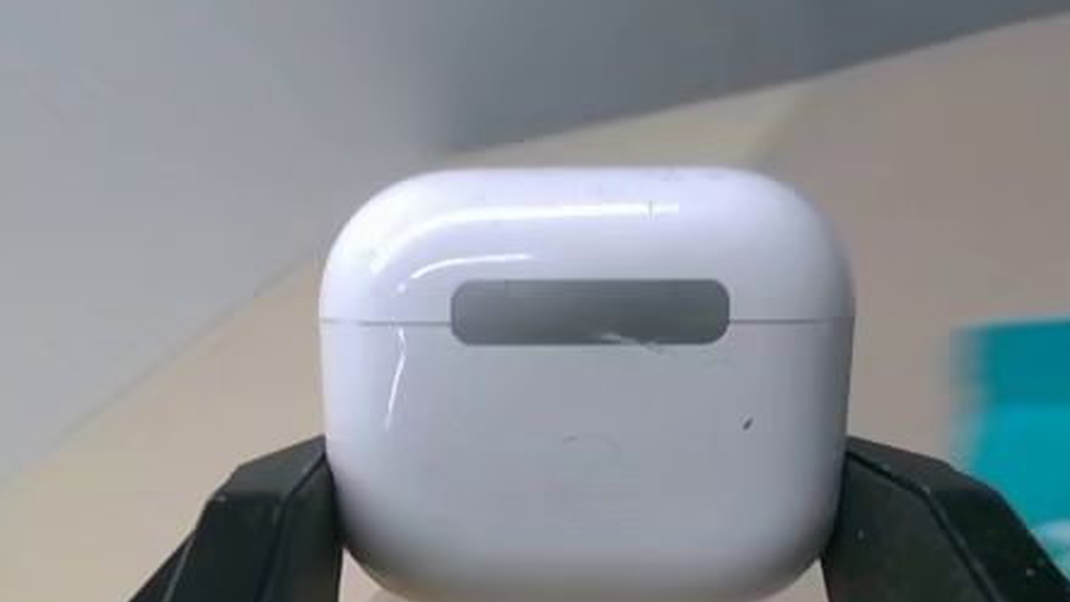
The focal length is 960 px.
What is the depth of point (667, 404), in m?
0.083
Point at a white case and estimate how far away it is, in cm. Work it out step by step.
Pixel: (585, 363)
Edge pixels: (324, 389), (846, 389)
Size in the image = 846 - 324 = 522 px
Real size: about 4.7 cm
Depth = focal length * real size / size in the image = 960 * 4.7 / 522 = 8.6 cm
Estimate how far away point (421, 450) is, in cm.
8.4
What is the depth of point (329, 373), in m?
0.090
